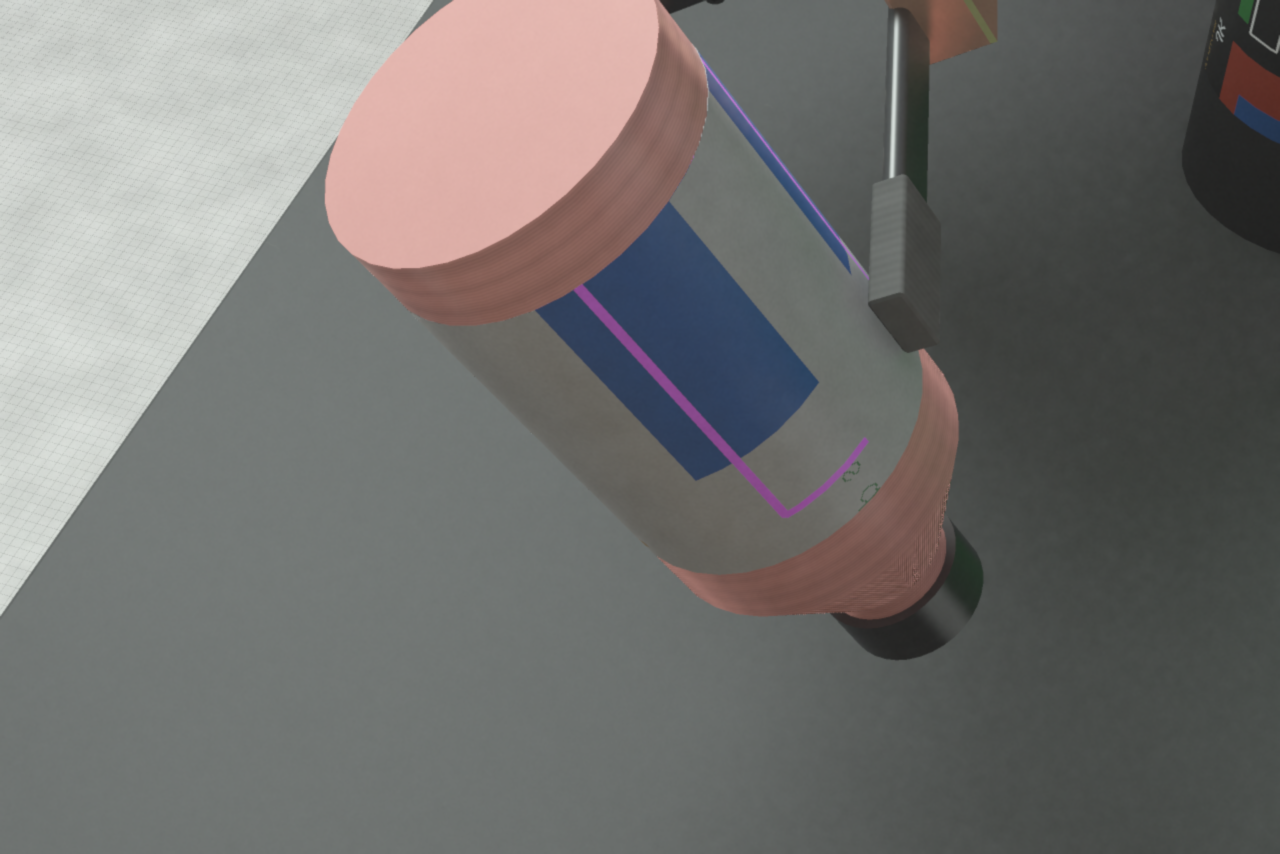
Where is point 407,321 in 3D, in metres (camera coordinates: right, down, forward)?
(-0.070, -0.032, 0.681)

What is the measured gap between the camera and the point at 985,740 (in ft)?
1.895

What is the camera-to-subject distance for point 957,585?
43.9 cm

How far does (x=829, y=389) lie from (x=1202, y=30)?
0.455 m

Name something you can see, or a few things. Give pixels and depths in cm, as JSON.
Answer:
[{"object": "bottle", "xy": [660, 310], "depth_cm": 34.8}]

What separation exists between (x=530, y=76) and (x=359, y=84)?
1642 mm

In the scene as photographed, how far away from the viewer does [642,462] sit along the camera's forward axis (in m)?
0.372

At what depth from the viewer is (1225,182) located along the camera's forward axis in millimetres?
702

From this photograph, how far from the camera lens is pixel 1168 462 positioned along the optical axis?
2.110ft

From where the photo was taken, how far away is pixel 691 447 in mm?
369

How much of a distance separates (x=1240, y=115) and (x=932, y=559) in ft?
1.002

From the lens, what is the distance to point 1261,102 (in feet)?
2.209

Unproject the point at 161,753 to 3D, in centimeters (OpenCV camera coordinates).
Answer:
(-12.1, 8.3, 57.4)

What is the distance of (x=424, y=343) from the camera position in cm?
67.5

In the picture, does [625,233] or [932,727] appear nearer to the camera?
[625,233]

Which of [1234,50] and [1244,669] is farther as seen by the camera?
[1234,50]

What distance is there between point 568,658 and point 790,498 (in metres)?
0.223

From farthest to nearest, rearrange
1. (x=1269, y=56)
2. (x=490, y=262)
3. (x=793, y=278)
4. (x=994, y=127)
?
(x=994, y=127) > (x=1269, y=56) > (x=793, y=278) > (x=490, y=262)
